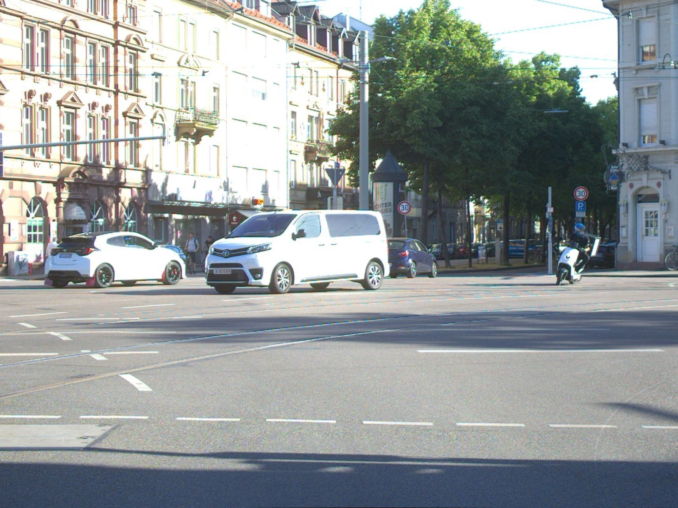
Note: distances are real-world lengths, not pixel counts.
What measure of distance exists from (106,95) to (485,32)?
18788mm

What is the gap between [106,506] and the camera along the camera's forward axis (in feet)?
25.5

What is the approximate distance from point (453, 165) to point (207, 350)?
57.8 m

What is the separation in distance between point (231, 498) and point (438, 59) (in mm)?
61112

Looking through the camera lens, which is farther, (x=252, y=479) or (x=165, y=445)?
(x=165, y=445)

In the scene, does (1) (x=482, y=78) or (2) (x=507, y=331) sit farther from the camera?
(1) (x=482, y=78)

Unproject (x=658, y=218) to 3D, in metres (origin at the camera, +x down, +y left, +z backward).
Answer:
(-1.44, -13.01, -58.98)

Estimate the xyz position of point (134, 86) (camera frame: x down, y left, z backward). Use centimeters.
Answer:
(-844, 1037, -7382)

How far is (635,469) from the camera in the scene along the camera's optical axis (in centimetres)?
914

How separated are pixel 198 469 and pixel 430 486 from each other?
148 centimetres

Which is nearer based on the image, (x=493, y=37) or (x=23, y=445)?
(x=23, y=445)

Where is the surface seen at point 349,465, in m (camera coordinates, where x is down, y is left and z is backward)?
(1.32, -0.07, -9.09)

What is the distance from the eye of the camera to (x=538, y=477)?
28.8 feet

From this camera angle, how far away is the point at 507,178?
79.3m

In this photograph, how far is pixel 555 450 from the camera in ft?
32.0

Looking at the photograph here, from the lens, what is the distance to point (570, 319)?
2246cm

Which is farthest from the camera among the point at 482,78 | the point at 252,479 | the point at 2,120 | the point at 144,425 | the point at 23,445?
the point at 482,78

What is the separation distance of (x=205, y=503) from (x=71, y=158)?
2423 inches

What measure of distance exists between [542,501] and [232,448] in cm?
238

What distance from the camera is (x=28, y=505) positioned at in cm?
769

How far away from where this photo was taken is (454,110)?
6934 cm

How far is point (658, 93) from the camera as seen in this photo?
58445mm

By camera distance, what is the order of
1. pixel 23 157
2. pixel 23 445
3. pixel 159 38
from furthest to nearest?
pixel 159 38, pixel 23 157, pixel 23 445
